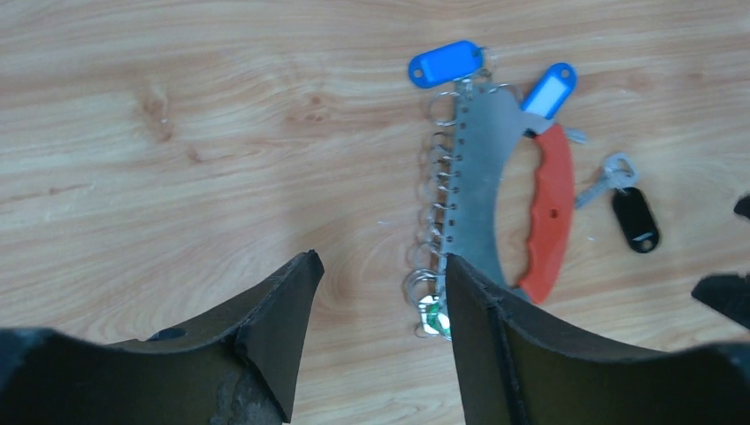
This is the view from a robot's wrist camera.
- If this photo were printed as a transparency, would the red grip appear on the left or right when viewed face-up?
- right
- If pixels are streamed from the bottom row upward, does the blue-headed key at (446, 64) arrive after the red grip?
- yes
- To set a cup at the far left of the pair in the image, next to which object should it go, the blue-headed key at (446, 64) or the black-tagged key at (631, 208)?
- the blue-headed key
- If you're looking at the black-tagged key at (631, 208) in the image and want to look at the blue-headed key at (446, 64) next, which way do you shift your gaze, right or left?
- left
